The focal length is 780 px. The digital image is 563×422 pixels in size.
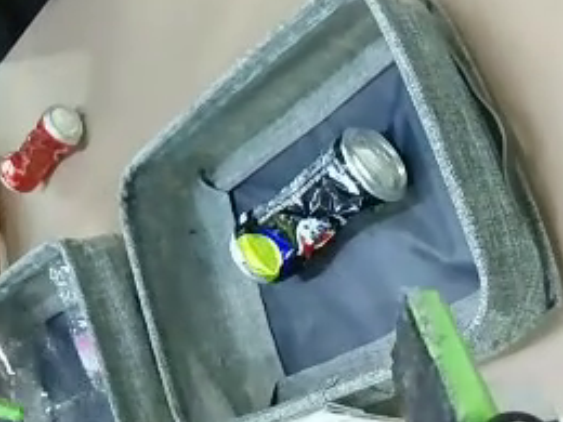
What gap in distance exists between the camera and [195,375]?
1.903ft

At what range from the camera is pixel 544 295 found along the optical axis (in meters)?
0.428

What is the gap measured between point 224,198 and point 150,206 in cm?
6.0

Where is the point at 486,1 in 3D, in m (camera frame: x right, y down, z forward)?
(0.131, -0.127, 0.468)

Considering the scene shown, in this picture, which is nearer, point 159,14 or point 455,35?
point 455,35

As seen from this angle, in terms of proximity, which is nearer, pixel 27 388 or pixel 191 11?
pixel 191 11

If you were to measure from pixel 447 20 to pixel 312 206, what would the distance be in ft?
0.478

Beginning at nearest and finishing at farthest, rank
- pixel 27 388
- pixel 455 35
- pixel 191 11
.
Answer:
1. pixel 455 35
2. pixel 191 11
3. pixel 27 388

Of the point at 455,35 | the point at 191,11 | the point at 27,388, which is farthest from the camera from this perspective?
the point at 27,388

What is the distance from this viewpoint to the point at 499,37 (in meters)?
0.464

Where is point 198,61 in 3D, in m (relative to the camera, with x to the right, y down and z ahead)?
(-0.072, -0.131, 0.676)

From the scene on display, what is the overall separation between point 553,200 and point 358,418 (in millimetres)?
177

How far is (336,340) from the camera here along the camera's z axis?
55.1cm

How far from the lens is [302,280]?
576 mm

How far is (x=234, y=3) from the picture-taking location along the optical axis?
0.640 m

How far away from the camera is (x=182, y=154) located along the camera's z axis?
0.597m

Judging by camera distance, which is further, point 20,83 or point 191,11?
point 20,83

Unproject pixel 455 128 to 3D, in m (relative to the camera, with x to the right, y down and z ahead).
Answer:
(0.094, -0.042, 0.411)

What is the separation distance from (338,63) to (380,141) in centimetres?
6.8

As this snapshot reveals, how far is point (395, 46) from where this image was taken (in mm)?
414

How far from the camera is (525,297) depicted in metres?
0.408

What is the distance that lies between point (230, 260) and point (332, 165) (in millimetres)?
171

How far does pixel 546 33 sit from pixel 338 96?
0.158 metres
